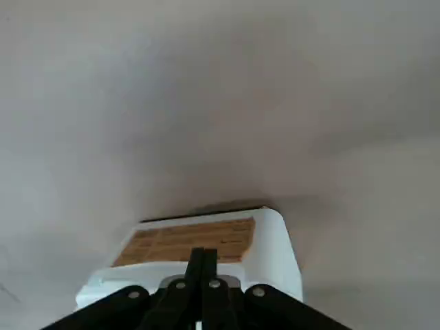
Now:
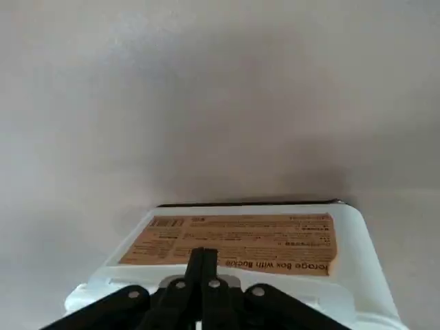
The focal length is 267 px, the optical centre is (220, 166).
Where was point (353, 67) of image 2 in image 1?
[245, 117]
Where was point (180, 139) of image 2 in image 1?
[144, 173]
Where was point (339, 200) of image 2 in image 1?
[264, 205]
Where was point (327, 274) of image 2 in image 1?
[239, 260]
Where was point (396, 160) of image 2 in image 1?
[292, 174]
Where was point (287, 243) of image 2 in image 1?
[221, 242]
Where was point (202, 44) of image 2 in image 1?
[144, 110]
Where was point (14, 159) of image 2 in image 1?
[26, 198]
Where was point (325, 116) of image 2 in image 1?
[237, 149]
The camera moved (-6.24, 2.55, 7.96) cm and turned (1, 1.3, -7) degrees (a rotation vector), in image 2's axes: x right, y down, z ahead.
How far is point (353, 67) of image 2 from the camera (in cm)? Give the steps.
In image 1: (245, 117)
Lens distortion: small
Corrected for the turn = (245, 117) rotated by (-1, -1.3, 7) degrees = (244, 125)
Disparity in x = 244 - 353 = -109 px
Pixels from centre = 244 - 220 = 24 px
Depth = (focal length × move right - pixels from centre × move ahead) / disparity = (267 × (-6.24) - 24 × 7.96) / (-109) = (-1666.08 - 191.04) / (-109) = -1857.12 / (-109) = 17.0 cm
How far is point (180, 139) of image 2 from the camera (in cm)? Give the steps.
In image 1: (144, 173)
Lens distortion: small
Corrected for the turn = (144, 173) rotated by (-1, -1.3, 7) degrees = (137, 168)
Disparity in x = 137 - 180 = -43 px
Pixels from centre = 137 - 220 = -83 px
Depth = (focal length × move right - pixels from centre × move ahead) / disparity = (267 × (-6.24) - (-83) × 7.96) / (-43) = (-1666.08 - (-660.68)) / (-43) = -1005.4 / (-43) = 23.4 cm
